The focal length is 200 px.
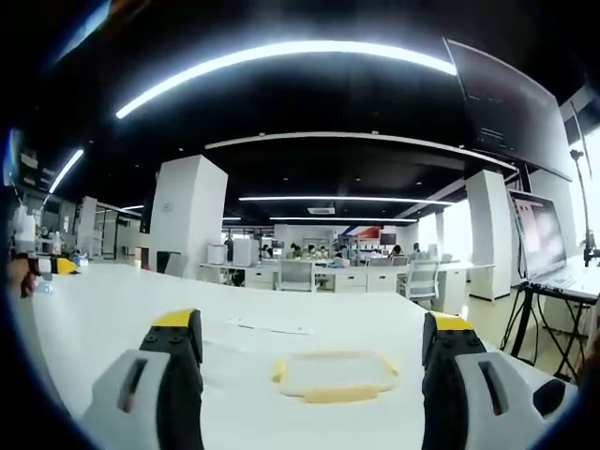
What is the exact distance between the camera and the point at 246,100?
6.968ft

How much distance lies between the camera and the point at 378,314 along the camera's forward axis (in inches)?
26.57

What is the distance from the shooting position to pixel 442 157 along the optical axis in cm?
303.2

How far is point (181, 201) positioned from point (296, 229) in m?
3.202

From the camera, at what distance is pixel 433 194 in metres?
4.833

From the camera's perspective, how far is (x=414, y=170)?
3681mm

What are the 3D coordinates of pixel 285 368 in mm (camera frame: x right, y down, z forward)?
(-50, 276, 317)

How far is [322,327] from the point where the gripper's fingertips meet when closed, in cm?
50.3

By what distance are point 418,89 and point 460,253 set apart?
4.518m

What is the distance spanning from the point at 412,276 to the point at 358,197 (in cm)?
338.8

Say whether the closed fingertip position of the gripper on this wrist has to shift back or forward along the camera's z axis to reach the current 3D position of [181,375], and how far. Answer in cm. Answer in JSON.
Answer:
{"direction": "back", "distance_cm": 8.0}

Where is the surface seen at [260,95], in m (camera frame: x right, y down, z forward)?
(-0.647, -1.712, 2.055)

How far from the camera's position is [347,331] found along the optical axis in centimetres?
52.4

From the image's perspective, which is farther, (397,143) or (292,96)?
(397,143)

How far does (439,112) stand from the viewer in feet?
6.539

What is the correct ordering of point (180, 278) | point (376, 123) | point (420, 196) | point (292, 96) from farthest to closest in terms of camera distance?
1. point (420, 196)
2. point (376, 123)
3. point (292, 96)
4. point (180, 278)

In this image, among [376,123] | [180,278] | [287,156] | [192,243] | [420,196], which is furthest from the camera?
[420,196]

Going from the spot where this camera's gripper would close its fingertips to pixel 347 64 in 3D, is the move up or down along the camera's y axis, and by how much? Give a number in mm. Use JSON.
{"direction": "up", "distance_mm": 1849}

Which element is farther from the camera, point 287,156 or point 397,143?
point 287,156

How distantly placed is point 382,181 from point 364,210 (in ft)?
3.932

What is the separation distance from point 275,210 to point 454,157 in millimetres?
4606

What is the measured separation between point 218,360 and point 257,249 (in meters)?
2.614

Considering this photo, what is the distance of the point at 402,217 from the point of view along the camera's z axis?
5322 mm

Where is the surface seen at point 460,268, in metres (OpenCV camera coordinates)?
(2.234, 0.592, 2.291)

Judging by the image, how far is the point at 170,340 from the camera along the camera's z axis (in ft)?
0.204

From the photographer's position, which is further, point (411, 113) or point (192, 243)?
point (192, 243)

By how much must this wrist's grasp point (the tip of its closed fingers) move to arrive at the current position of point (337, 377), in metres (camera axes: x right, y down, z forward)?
(0.039, 0.220, 0.162)
